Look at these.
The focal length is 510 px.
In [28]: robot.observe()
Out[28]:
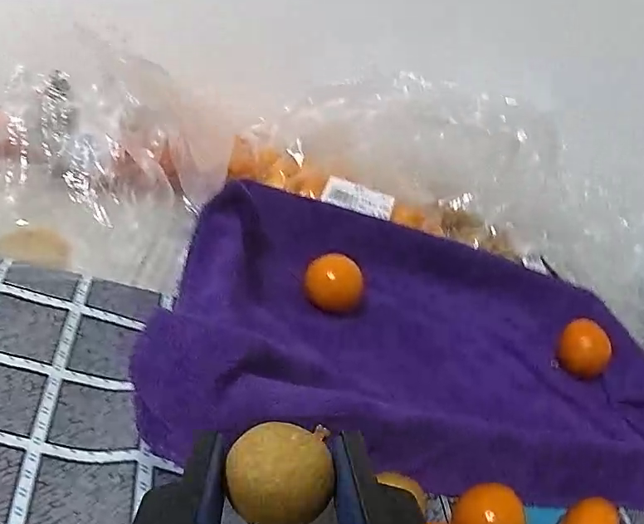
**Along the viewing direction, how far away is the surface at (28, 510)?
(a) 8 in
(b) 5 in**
b

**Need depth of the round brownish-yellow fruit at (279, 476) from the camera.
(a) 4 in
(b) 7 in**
a

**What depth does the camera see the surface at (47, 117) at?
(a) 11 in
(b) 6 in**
a

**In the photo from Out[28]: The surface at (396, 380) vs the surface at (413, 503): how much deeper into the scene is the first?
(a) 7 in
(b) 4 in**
a

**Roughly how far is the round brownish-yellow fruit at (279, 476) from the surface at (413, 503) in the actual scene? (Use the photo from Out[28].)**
1 in

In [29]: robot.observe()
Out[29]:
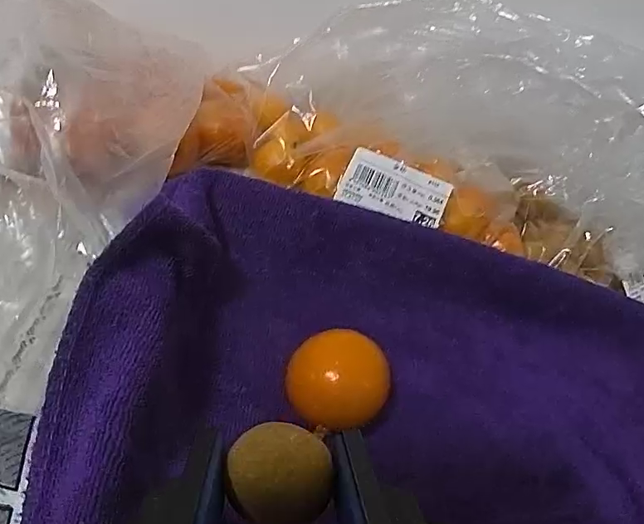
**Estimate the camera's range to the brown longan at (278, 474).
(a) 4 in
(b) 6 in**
a

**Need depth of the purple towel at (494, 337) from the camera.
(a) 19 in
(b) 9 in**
b

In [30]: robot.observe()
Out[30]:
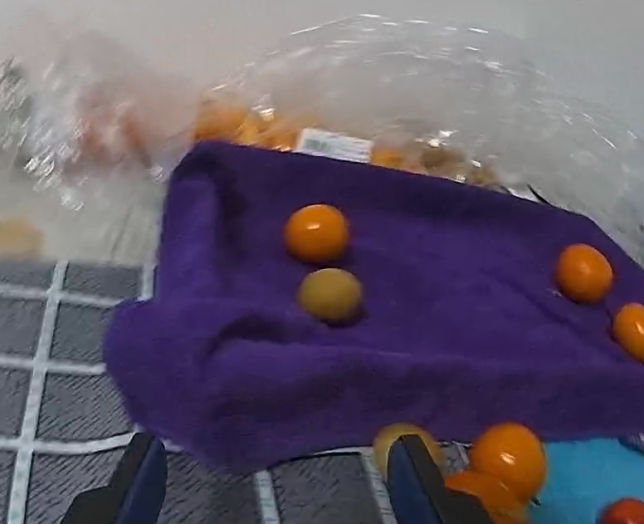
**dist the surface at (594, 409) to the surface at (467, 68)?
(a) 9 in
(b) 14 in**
b

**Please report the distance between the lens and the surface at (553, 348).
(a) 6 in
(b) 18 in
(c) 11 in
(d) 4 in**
c

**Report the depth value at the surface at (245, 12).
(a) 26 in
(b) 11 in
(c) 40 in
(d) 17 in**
d

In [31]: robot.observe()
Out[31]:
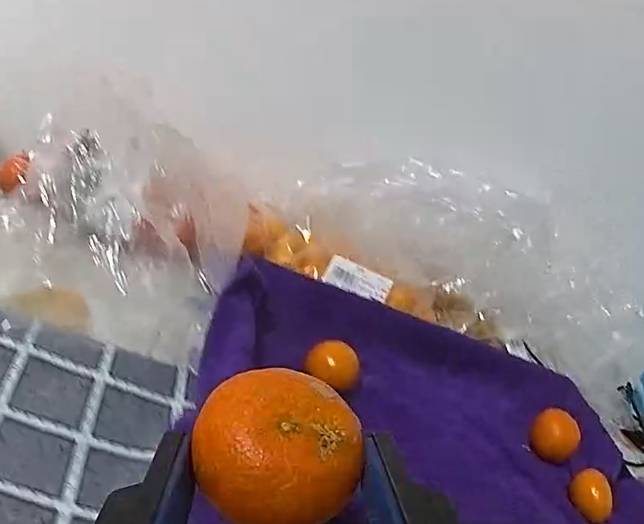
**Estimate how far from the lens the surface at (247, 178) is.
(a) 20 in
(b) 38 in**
a

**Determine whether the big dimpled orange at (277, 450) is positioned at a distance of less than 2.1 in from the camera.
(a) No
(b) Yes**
a

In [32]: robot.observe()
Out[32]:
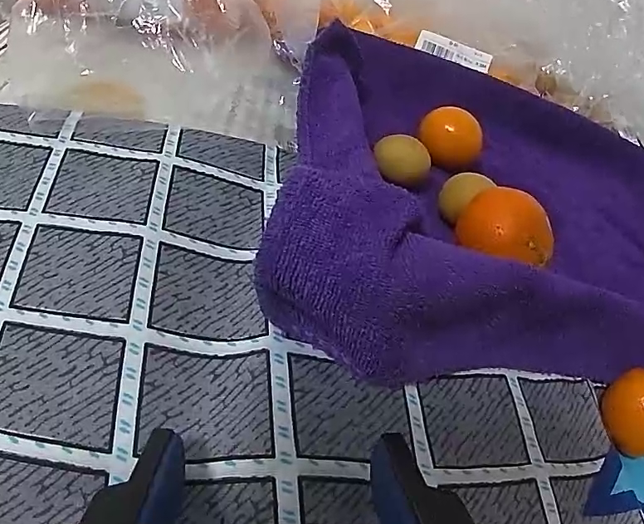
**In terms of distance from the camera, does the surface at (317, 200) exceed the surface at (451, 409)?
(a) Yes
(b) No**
b

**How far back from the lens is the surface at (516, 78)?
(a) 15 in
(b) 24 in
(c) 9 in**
a

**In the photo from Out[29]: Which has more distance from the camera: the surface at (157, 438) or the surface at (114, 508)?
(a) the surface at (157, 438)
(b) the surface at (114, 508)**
a

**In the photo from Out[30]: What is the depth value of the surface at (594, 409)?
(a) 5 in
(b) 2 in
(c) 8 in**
c

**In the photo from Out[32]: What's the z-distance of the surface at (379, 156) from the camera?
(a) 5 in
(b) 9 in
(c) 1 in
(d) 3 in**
b

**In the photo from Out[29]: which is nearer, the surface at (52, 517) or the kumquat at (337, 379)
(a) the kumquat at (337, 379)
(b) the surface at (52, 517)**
b

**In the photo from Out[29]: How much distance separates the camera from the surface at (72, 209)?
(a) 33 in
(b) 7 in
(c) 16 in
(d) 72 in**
b

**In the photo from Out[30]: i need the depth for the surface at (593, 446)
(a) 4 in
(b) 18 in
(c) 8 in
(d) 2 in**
c

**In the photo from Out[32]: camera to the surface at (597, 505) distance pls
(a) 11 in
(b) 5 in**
b

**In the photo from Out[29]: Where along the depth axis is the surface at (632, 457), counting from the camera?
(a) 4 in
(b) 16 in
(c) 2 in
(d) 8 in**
d

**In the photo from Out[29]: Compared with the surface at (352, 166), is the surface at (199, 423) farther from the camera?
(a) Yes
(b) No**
b

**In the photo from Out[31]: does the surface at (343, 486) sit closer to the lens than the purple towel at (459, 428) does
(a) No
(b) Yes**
b

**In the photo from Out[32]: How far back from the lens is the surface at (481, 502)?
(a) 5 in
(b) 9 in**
a

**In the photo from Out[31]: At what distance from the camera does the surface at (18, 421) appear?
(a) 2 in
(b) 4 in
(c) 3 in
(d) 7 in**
d

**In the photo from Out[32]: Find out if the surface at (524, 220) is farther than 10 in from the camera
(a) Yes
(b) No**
b

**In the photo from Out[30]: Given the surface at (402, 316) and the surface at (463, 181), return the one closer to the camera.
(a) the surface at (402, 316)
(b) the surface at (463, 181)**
a

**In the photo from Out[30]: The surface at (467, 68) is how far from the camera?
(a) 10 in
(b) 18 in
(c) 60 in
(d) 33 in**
b

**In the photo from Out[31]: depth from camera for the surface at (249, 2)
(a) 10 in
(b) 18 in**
b

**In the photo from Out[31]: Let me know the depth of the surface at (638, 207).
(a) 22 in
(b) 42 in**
a

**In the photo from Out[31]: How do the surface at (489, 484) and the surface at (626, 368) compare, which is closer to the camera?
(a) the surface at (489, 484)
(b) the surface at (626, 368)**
a

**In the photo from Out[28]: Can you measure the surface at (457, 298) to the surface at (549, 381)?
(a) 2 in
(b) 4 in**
b

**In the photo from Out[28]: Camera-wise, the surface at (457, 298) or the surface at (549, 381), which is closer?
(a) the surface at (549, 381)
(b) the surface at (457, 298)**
a

